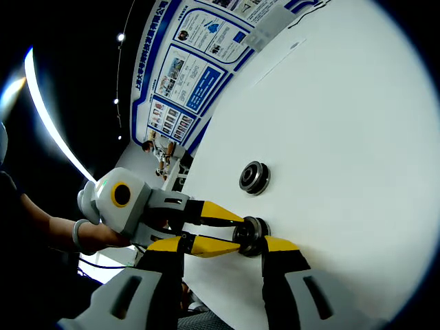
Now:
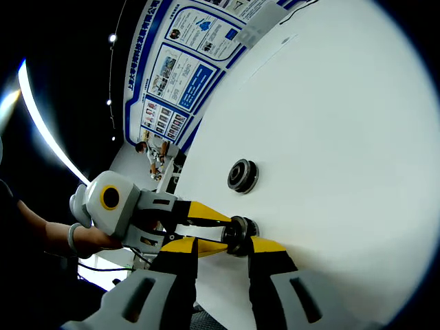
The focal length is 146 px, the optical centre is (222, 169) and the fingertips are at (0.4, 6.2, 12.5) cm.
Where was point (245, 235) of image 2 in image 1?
[257, 235]
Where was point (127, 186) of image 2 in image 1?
[138, 184]
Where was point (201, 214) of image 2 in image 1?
[214, 213]
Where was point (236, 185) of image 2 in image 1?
[248, 187]
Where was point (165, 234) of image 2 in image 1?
[176, 233]
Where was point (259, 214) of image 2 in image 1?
[270, 215]
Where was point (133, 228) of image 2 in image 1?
[143, 226]
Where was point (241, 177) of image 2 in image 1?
[253, 178]
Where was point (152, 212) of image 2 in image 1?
[163, 210]
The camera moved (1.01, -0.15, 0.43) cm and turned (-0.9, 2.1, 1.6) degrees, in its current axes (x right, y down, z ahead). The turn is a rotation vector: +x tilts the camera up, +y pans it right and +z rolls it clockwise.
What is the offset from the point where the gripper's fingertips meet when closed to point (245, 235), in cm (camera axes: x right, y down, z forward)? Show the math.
In image 1: (257, 235)
Lens distortion: small
With the camera's turn undone = (257, 235) rotated by (0.9, -2.1, -1.6) degrees = (253, 231)
Shift in x = 253 - 245 = 8 px, too small to triangulate
Estimated depth ≈ 12.2 cm
Right of the camera ≈ 2.0 cm
Down from the camera ≈ 5.9 cm
Offset = (right, down, depth) - fingertips = (2.0, 5.9, 12.2) - (0.4, 6.2, 12.5) = (1.6, -0.3, -0.3) cm
Between the fingers? yes
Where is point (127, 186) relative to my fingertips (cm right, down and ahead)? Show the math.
In image 1: (138, 184)
Lens distortion: too large to triangulate
Estimated depth ≈ 13.5 cm
Right of the camera ≈ -10.5 cm
Down from the camera ≈ 1.9 cm
Offset = (right, down, depth) - fingertips = (-10.5, 1.9, 13.5) - (0.4, 6.2, 12.5) = (-10.9, -4.3, 1.0) cm
Between the fingers? no
